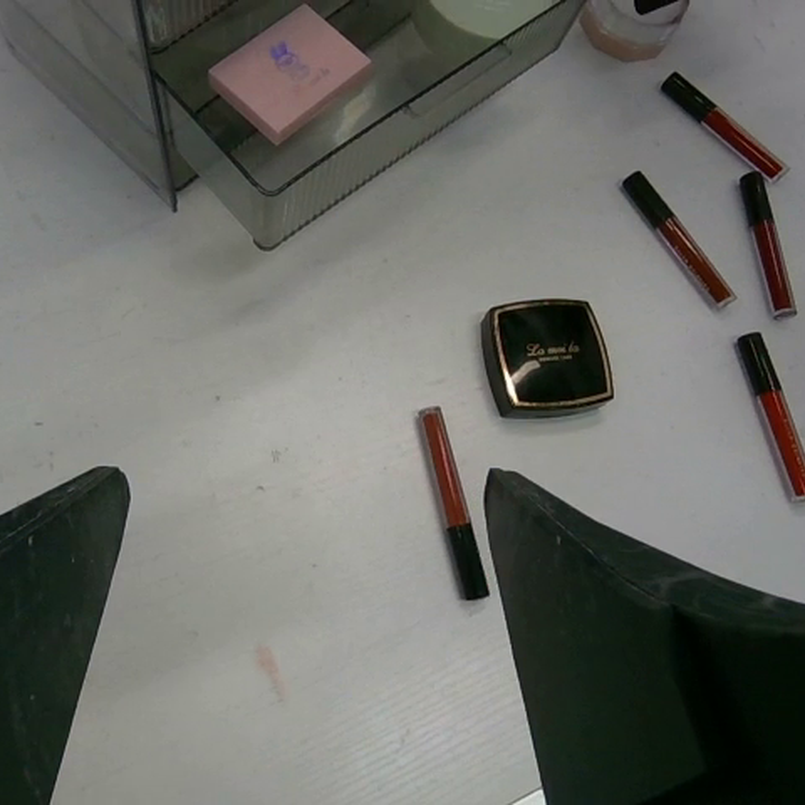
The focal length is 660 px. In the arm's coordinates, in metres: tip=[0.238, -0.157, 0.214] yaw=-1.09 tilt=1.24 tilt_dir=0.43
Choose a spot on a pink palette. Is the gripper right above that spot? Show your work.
Pink palette: at (292, 71)
Going straight down, the gripper lands at: (264, 577)
Error right in the image ~ 0.001 m
Error up in the image ~ 0.253 m
Image right, in the arm's axes = (cos(yaw), sin(yaw)) = (cos(-1.09), sin(-1.09)) = (0.462, -0.887)
Image up, in the arm's axes = (-sin(yaw), cos(yaw)) = (0.887, 0.462)
Move = error right * image right + error up * image up = 0.001 * (0.462, -0.887) + 0.253 * (0.887, 0.462) = (0.225, 0.116) m
Target = tip + move = (0.238, -0.157) + (0.225, 0.116) = (0.463, -0.041) m
Distance to move = sqrt(0.225**2 + 0.116**2) = 0.253 m
Lined up (within 0.02 m)? 0.253 >= 0.02, so no
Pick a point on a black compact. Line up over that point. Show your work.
Black compact: at (545, 353)
Going straight down, the gripper lands at: (264, 577)
Error right in the image ~ 0.152 m
Error up in the image ~ 0.124 m
Image right, in the arm's axes = (cos(yaw), sin(yaw)) = (cos(-1.09), sin(-1.09)) = (0.462, -0.887)
Image up, in the arm's axes = (-sin(yaw), cos(yaw)) = (0.887, 0.462)
Move = error right * image right + error up * image up = 0.152 * (0.462, -0.887) + 0.124 * (0.887, 0.462) = (0.180, -0.078) m
Target = tip + move = (0.238, -0.157) + (0.180, -0.078) = (0.418, -0.235) m
Distance to move = sqrt(0.180**2 + (-0.078)**2) = 0.196 m
Lined up before moving (within 0.02 m)? 0.196 >= 0.02, so no
